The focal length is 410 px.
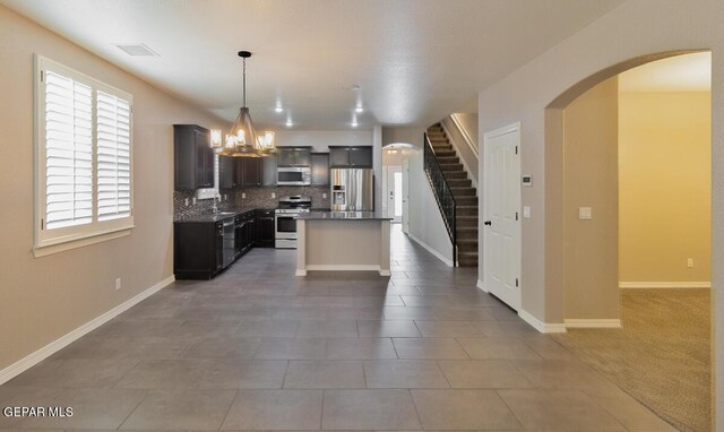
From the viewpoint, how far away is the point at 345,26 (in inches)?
136

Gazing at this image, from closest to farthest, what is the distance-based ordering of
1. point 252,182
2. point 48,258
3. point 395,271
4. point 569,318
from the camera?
point 48,258 → point 569,318 → point 395,271 → point 252,182

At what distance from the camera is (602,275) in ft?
13.8

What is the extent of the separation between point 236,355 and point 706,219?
6.47 metres

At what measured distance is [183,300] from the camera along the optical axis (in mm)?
5160

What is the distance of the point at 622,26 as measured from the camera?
3002 mm

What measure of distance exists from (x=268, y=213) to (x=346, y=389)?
279 inches

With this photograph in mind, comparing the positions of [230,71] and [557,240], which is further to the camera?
[230,71]

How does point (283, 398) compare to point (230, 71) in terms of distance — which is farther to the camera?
point (230, 71)

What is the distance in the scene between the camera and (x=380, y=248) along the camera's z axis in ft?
22.3

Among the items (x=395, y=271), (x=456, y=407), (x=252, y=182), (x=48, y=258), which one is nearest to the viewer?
(x=456, y=407)

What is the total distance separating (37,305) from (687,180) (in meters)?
7.80

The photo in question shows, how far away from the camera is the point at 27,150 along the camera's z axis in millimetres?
3299

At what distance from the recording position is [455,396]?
2.78 m

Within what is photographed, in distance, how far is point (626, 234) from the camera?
5770 mm

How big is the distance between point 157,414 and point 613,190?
4452 mm

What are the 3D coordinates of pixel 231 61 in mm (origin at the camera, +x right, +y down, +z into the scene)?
(-1407, -1663, 4371)

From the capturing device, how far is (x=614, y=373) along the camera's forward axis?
3.14m

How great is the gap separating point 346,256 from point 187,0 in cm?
472

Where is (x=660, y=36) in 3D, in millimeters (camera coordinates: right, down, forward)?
(1936, -1165, 2637)

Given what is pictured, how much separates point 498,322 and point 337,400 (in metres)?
2.28

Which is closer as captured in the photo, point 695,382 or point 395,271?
point 695,382

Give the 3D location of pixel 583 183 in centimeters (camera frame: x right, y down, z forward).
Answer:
(227, -33, 416)
